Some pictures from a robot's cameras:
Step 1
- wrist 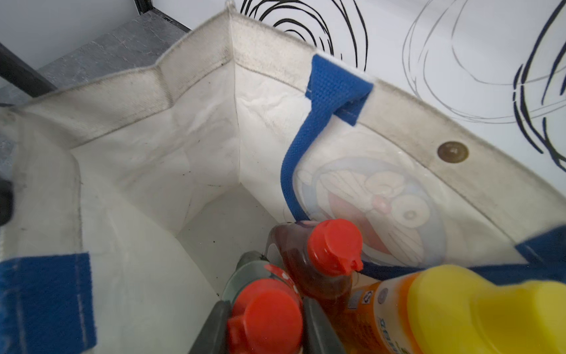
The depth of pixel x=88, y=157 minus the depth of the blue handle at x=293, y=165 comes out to -8.1 cm.
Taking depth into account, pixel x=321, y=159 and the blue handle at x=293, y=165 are 2.7 cm apart.
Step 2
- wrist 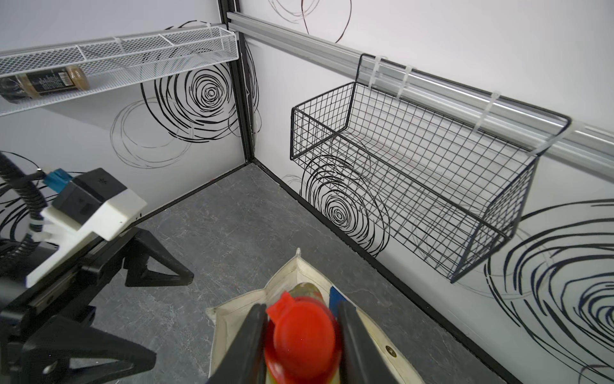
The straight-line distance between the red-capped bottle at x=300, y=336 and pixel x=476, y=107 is 32.9 cm.
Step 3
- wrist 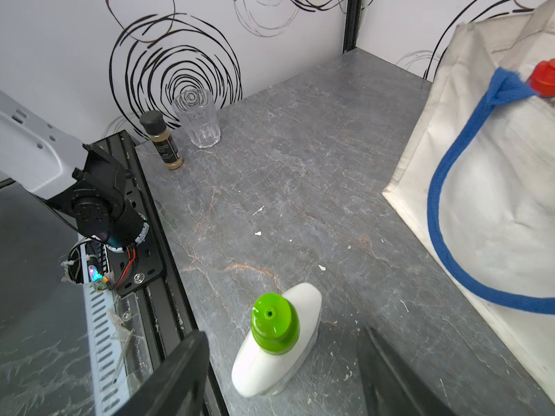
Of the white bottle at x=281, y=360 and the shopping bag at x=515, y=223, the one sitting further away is the shopping bag.
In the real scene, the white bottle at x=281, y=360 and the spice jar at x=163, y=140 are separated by 42.7 cm, point to point.
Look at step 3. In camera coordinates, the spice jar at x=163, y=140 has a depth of 45.1 cm.
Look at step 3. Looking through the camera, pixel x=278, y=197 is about 43.2 cm away.
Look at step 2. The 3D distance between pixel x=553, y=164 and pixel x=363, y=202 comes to 33.5 cm.
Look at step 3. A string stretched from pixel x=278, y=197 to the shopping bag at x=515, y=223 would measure 31.3 cm.
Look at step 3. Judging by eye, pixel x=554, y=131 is 15.2 cm from the camera.
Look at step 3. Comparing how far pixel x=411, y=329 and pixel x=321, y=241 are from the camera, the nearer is pixel x=411, y=329.
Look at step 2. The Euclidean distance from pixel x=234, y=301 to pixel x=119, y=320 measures 37.9 cm.
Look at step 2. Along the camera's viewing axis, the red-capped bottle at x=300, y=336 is 7.2 cm out.
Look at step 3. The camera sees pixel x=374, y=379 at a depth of 8.4 cm.
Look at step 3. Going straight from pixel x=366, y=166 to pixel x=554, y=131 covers 30.1 cm.
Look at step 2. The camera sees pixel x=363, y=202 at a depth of 56.1 cm.
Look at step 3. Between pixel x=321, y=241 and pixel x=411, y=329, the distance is 15.9 cm.
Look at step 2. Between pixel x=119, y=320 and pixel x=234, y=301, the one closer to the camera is pixel x=234, y=301.
